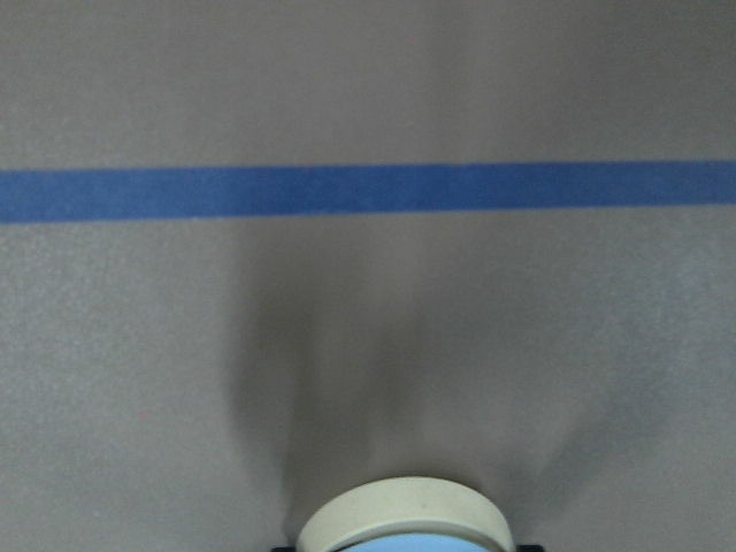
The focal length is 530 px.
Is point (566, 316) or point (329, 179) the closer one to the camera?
point (329, 179)

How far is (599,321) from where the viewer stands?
147 mm

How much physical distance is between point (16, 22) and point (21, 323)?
67 millimetres

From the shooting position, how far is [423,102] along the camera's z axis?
0.361 feet

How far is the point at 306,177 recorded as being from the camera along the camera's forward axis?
11.5cm

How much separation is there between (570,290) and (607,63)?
0.056 metres

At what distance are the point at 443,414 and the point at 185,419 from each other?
72mm

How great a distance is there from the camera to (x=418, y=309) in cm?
13.5

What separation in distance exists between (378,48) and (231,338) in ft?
0.245

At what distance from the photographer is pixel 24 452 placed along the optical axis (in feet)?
0.466

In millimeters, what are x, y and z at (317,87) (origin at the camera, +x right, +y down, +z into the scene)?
(-10, -38, 106)

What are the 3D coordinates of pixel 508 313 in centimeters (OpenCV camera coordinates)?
(3.7, 0.9, 14.1)

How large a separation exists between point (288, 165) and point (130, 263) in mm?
43

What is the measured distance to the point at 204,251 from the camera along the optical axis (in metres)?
0.119

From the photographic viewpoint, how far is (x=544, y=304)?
0.141 metres

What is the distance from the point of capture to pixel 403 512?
5.55 inches

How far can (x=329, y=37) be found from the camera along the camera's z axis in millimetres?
102

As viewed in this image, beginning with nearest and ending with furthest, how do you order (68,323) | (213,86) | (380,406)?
(213,86) < (68,323) < (380,406)

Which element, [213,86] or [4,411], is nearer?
[213,86]

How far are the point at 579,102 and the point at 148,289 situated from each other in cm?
10.5

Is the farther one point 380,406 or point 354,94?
point 380,406

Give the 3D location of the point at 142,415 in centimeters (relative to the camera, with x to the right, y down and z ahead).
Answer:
(-6.0, 3.6, 14.1)

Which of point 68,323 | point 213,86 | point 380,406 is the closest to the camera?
point 213,86
